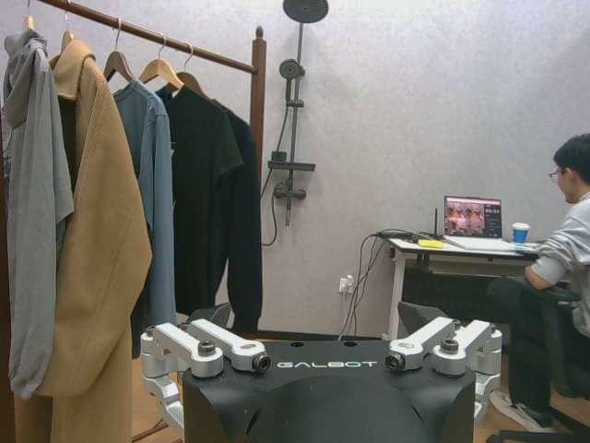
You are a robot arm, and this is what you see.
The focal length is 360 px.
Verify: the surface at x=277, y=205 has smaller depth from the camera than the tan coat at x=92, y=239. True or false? false
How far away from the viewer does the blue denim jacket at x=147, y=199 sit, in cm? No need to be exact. approximately 79 cm
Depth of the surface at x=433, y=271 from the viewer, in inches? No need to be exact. approximately 69 in
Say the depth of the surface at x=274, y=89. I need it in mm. approximately 2121 mm
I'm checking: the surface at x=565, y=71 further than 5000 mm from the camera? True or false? false
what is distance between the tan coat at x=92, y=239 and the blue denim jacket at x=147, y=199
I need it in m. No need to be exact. approximately 0.14 m
